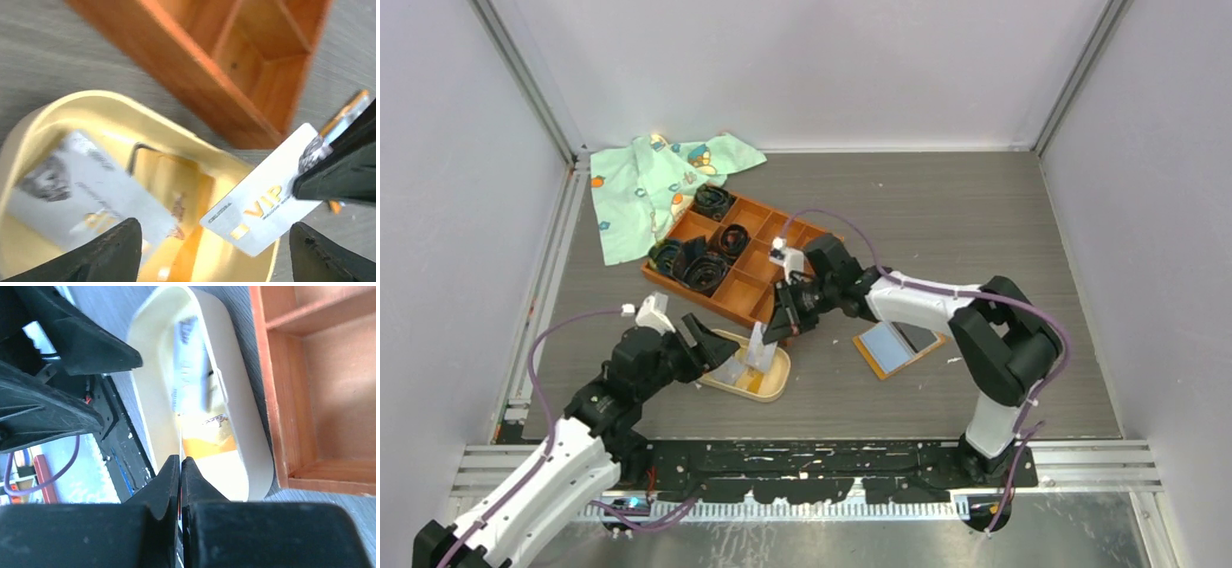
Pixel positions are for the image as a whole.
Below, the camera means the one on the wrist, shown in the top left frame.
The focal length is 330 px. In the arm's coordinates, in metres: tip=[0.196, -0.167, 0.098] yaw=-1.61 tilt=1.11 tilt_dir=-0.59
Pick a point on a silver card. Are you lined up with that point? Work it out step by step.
Silver card: at (83, 200)
Spot straight below the gripper: (125, 215)
Offset right in the picture ≈ -0.025 m
Offset up in the picture ≈ 0.010 m
Picture right, in the arm's axes = (cos(yaw), sin(yaw)) = (cos(-1.61), sin(-1.61)) = (-0.039, -0.999)
Picture up, in the arm's axes = (-sin(yaw), cos(yaw)) = (0.999, -0.039)
Move = offset right × picture right + offset up × picture up = -0.025 × (-0.039, -0.999) + 0.010 × (0.999, -0.039) = (0.011, 0.025) m
Goal = tip + move = (0.196, -0.167) + (0.011, 0.025) = (0.207, -0.142) m
Distance to move = √(0.011² + 0.025²) = 0.027 m
Lined up (within 0.02 m)? 0.027 ≥ 0.02, so no
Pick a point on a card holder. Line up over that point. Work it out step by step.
Card holder: at (9, 165)
Spot straight below the gripper: (125, 215)
Offset right in the picture ≈ -0.070 m
Offset up in the picture ≈ 0.026 m
Picture right, in the arm's axes = (cos(yaw), sin(yaw)) = (cos(-1.61), sin(-1.61)) = (-0.039, -0.999)
Picture up, in the arm's axes = (-sin(yaw), cos(yaw)) = (0.999, -0.039)
Move = offset right × picture right + offset up × picture up = -0.070 × (-0.039, -0.999) + 0.026 × (0.999, -0.039) = (0.029, 0.069) m
Goal = tip + move = (0.196, -0.167) + (0.029, 0.069) = (0.225, -0.098) m
Distance to move = √(0.029² + 0.069²) = 0.075 m
Lined up already (within 0.02 m)? 0.075 ≥ 0.02, so no
